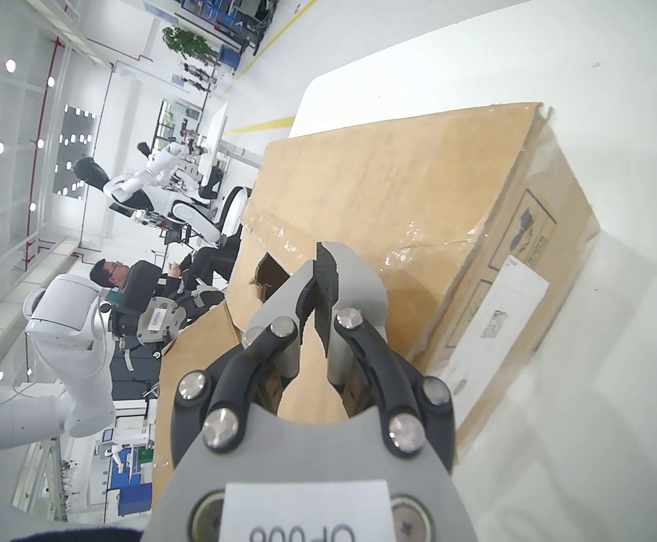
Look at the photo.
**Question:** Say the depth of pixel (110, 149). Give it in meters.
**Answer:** Pixel (110, 149) sits about 5.577 meters away.

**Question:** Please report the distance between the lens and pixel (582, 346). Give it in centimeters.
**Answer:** About 16.1 centimeters.

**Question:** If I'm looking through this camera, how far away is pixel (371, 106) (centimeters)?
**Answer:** Approximately 41.4 centimeters.

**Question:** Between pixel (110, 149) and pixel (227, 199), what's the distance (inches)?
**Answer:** They're about 221.8 inches apart.

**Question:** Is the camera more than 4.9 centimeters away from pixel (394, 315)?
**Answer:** yep

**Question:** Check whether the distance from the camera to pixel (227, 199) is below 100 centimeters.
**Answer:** nope

